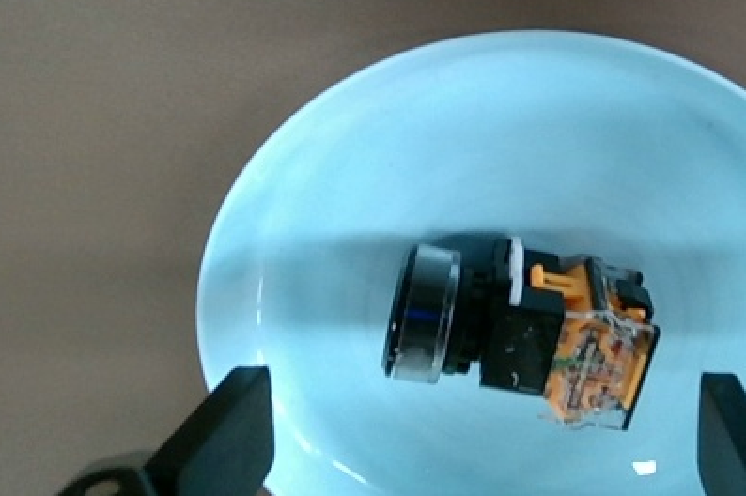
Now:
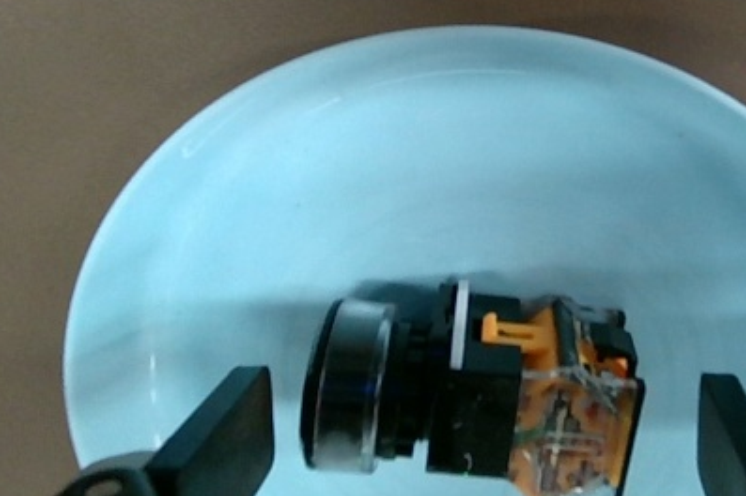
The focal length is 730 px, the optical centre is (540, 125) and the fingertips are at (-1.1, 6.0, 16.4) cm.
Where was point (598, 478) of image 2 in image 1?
[614, 401]
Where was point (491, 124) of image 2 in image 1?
[544, 107]
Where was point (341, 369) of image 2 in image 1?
[420, 300]
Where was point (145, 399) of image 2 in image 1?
[253, 320]
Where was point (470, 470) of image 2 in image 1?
[515, 387]
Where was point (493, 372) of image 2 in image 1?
[542, 310]
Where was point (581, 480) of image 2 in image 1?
[600, 401]
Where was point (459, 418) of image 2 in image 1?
[512, 344]
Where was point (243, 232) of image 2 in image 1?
[343, 185]
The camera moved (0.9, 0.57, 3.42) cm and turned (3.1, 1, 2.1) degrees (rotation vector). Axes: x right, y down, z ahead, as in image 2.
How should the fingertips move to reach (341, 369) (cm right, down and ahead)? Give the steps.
In image 1: (420, 300)
Lens distortion: small
Corrected for the turn = (420, 300) rotated by (-3.1, -1, -2.1) degrees = (412, 348)
Parallax in x = 412 - 341 = 71 px
Pixels from centre = 412 - 540 = -128 px
Depth = (focal length * move right - pixels from centre * move ahead) / parallax = (730 * 0.9 - (-128) * 3.42) / 71 = (657 - (-437.76)) / 71 = 1094.76 / 71 = 15.4 cm
Right of the camera = (x - centre x) * depth / focal length = (341 - 540) * 15.4 / 730 = -4.2 cm
Down from the camera = (y - centre y) * depth / focal length = (369 - 125) * 15.4 / 730 = 5.1 cm
Offset = (right, down, depth) - fingertips = (-4.2, 5.1, 15.4) - (-1.1, 6.0, 16.4) = (-3.1, -0.9, -1.0) cm
Is that point where the fingertips would close? maybe
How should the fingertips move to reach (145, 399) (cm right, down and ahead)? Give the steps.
In image 1: (253, 320)
Lens distortion: small
Corrected for the turn = (253, 320) rotated by (-3.1, -1, -2.1) degrees = (242, 375)
Parallax in x = 242 - 145 = 97 px
Pixels from centre = 242 - 540 = -298 px
Depth = (focal length * move right - pixels from centre * move ahead) / parallax = (730 * 0.9 - (-298) * 3.42) / 97 = (657 - (-1019.16)) / 97 = 1676.16 / 97 = 17.3 cm
Right of the camera: about -9.5 cm
Down from the camera: about 6.6 cm
Offset = (right, down, depth) - fingertips = (-9.5, 6.6, 17.3) - (-1.1, 6.0, 16.4) = (-8.4, 0.6, 0.9) cm
Is that point where the fingertips would close? no
